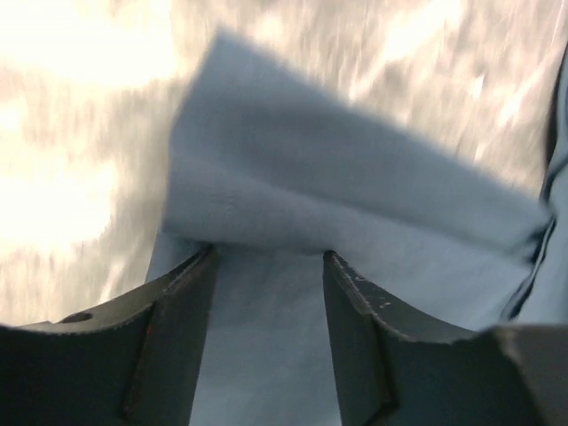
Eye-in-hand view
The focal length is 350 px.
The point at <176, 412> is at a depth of 3.8 in.
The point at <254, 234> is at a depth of 5.9 in.
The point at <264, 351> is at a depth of 6.8 in.
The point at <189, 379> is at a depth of 4.3 in.
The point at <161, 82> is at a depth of 5.1 in.
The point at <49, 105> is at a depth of 4.7 in.
